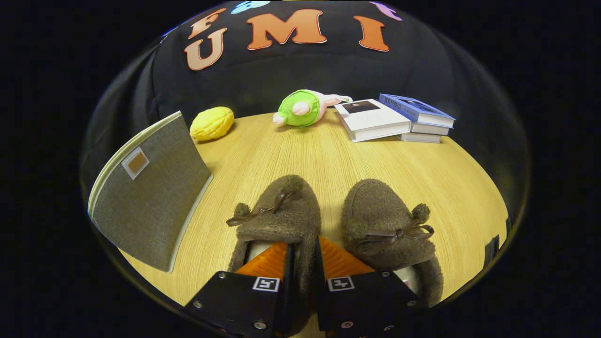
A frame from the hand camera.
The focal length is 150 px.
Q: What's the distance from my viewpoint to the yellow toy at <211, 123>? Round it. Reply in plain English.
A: I'd estimate 0.40 m.
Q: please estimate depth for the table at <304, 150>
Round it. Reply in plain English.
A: 0.34 m, roughly.
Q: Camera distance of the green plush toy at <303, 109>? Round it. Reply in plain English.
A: It's 0.34 m away.
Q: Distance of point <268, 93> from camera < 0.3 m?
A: No
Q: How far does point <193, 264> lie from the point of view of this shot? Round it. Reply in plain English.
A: It's roughly 0.14 m from the lens.
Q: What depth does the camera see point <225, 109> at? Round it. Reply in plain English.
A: Roughly 0.45 m.
